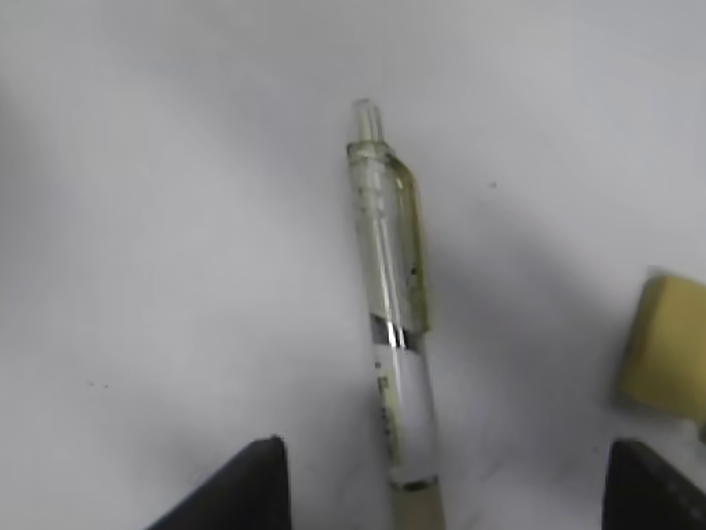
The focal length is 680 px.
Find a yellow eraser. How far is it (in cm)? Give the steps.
Pixel: (686, 327)
Edge pixels: (658, 408), (700, 285)
Size in the image = √((700 − 658)² + (408 − 285)²) = 130 px
Physical size ≈ 3.2 cm
Distance = focal length × physical size / size in the image = 680 × 3.2 / 130 = 16.7 cm
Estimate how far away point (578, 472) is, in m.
0.18
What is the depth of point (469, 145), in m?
0.18
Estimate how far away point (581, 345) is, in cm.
17.8
